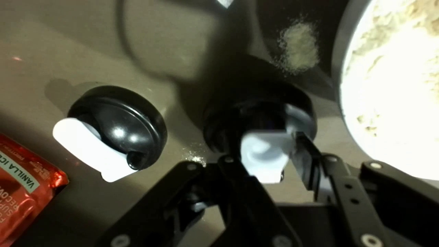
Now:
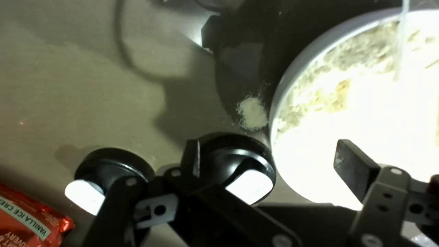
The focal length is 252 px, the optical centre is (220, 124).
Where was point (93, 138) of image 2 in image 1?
[90, 71]
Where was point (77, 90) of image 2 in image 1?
out of view
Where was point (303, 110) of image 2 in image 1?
[396, 22]
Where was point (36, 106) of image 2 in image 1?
[19, 22]
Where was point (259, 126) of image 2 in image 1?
[305, 67]
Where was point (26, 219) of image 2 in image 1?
[11, 166]
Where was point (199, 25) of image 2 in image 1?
out of view
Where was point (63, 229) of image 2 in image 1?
[56, 184]
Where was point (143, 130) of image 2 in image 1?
[154, 63]
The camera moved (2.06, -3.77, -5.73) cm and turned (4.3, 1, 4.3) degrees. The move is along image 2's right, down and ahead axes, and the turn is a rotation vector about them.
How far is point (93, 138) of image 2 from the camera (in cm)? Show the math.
Match in image 1: (90, 71)
Lens distortion: small
With the camera's turn undone = (90, 71) rotated by (-4.3, -1, -4.3) degrees = (83, 100)
Parallax in y = 100 - 138 = -38 px
Pixels from centre = 100 - 124 = -24 px
Depth = (focal length · move down - pixels from centre · move ahead) / parallax = (252 · (-3.77) - (-24) · (-5.73)) / (-38) = (-950.04 - 137.52) / (-38) = -1087.56 / (-38) = 28.6 cm
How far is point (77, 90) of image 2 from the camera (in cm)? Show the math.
Match in image 1: out of view, so can't triangulate
Depth ≈ 25.5 cm
